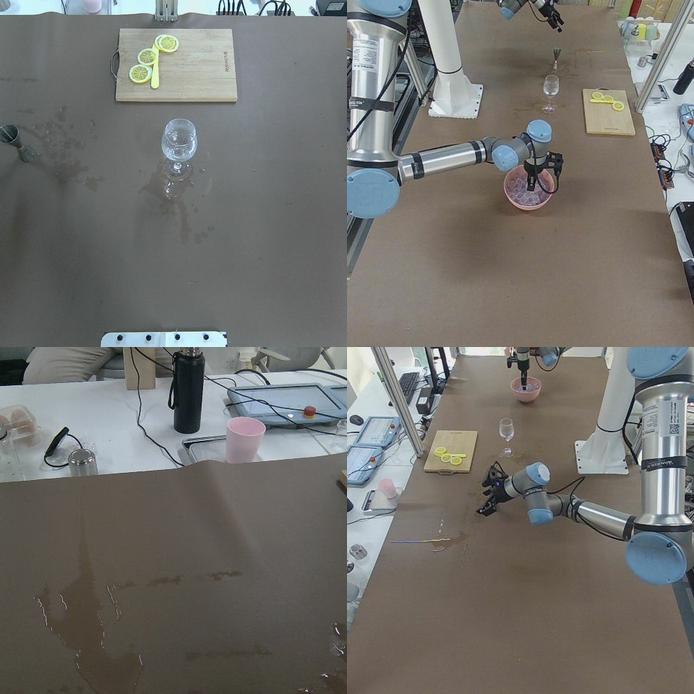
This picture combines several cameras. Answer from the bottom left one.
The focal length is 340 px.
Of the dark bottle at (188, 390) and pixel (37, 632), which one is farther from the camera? The dark bottle at (188, 390)
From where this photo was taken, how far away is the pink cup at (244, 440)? Approximately 25.4 in
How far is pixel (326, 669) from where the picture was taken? Approximately 13.4 in
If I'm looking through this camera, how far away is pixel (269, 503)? Approximately 20.6 in
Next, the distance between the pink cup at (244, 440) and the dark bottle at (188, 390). Approximately 9.8 in
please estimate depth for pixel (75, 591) Approximately 15.8 in
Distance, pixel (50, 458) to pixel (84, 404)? Approximately 12.0 in
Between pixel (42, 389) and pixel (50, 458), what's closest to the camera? Pixel (50, 458)
